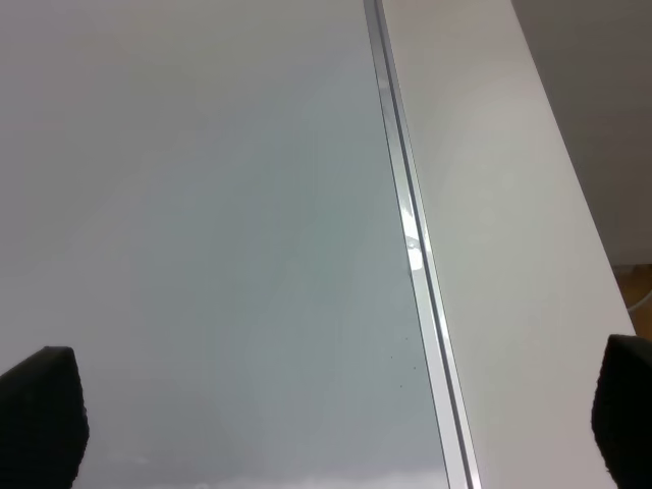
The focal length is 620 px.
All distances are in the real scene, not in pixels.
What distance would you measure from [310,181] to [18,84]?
0.266 meters

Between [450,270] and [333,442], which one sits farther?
[450,270]

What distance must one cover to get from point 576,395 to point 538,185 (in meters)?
0.185

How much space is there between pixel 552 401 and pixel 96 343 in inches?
11.75

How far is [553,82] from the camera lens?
91.4 centimetres

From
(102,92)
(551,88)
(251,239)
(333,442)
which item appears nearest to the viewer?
(333,442)

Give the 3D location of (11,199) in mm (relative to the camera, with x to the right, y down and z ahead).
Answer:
(-234, -34, 463)

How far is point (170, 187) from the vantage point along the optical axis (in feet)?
1.587

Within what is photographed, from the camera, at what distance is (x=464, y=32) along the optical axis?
64.1 cm

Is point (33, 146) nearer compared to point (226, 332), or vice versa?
point (226, 332)

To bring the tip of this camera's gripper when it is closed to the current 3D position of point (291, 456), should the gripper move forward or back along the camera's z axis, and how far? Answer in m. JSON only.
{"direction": "forward", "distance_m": 0.251}

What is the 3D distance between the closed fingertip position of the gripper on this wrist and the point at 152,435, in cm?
28.5

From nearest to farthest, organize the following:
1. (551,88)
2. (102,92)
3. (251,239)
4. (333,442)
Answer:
(333,442) → (251,239) → (102,92) → (551,88)

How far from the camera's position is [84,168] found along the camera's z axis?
0.486m

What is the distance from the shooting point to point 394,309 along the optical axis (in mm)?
439

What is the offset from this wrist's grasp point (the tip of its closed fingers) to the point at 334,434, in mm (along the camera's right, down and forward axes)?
(1, 86, 261)

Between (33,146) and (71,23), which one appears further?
(71,23)

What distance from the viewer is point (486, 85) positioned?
0.593 m

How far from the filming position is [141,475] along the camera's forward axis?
0.356m

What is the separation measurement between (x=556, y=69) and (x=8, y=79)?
70.5 cm

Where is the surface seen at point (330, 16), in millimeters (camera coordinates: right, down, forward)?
(2, -232, 633)

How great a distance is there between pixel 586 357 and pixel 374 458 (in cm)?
16.8

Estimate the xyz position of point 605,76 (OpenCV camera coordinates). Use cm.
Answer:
(39.8, -24.2, 89.9)

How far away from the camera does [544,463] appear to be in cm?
38.4

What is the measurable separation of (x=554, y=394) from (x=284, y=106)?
0.320 m

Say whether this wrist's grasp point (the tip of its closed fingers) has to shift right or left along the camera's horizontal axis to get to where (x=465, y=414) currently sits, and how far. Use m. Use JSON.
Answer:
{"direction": "right", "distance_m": 0.085}

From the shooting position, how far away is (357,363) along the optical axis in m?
0.412
